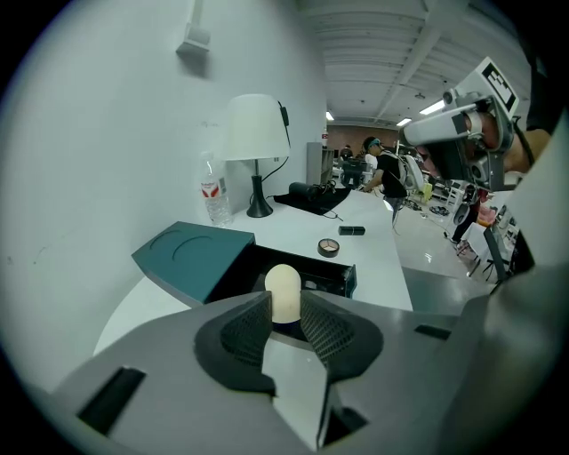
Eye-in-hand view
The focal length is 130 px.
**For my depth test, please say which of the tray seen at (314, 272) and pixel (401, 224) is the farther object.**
pixel (401, 224)

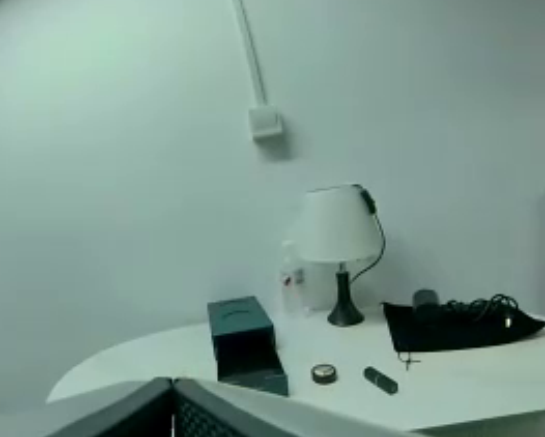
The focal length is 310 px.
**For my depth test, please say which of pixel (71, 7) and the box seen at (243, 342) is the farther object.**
pixel (71, 7)

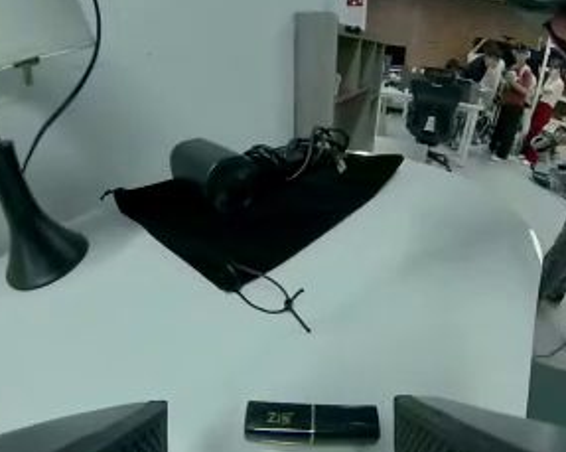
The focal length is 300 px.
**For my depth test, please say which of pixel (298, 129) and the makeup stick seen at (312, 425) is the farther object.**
pixel (298, 129)

